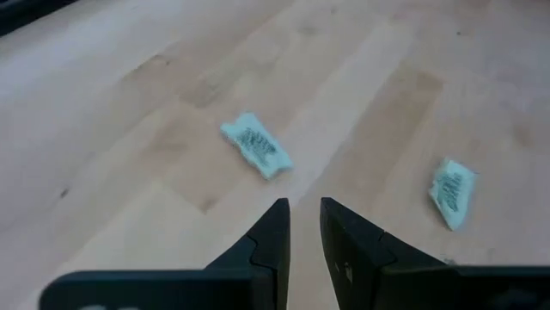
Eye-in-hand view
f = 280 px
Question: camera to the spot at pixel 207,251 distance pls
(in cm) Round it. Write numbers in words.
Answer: eighteen centimetres

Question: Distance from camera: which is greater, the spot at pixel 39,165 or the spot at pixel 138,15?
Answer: the spot at pixel 138,15

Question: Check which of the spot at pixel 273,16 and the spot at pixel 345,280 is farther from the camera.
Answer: the spot at pixel 273,16

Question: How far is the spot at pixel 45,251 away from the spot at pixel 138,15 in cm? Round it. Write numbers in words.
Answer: twenty-three centimetres

